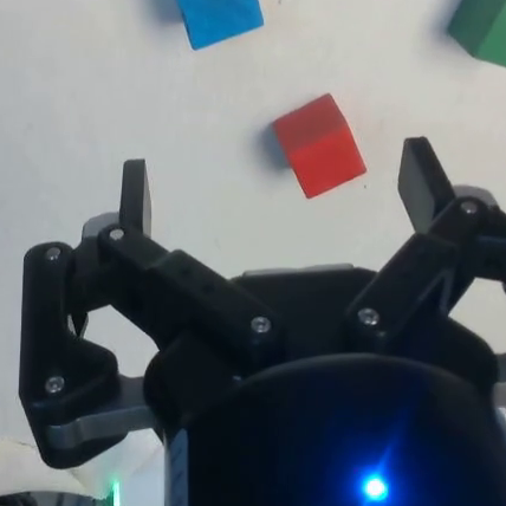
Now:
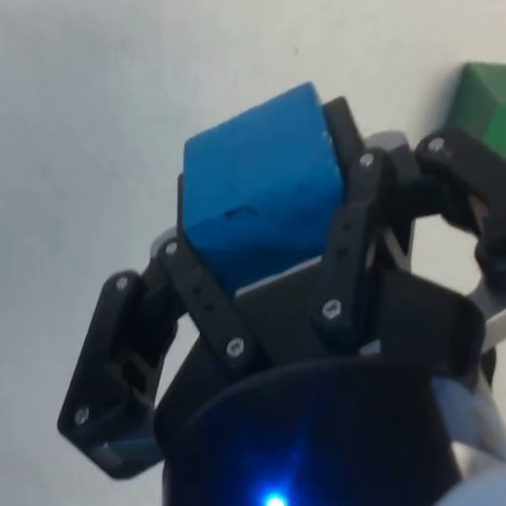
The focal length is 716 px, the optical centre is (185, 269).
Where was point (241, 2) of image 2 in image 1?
out of view
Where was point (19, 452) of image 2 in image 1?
[2, 299]
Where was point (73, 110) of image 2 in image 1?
out of view
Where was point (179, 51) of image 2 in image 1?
out of view
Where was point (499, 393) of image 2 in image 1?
hidden
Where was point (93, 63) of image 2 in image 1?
out of view
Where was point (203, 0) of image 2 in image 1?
out of view
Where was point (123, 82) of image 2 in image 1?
out of view
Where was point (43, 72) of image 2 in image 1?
out of view
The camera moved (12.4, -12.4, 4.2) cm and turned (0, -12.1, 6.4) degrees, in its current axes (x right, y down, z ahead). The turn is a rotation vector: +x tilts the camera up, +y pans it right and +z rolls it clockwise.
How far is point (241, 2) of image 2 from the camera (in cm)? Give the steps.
Match in image 1: out of view, so can't triangulate
Depth by eye ≈ 38.7 cm
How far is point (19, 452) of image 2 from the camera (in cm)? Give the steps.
Match in image 1: (2, 299)
Lens distortion: small
With the camera's turn undone = (2, 299) rotated by (0, 12.1, -6.4) degrees = (161, 309)
Shift in y = 309 - 452 = -143 px
Pixels from centre = 309 - 269 = 40 px
Depth = (focal length × move down - pixels from centre × move ahead) / shift = (716 × (-12.4) - 40 × 4.2) / (-143) = (-8878.4 - 168) / (-143) = -9046.4 / (-143) = 63.3 cm
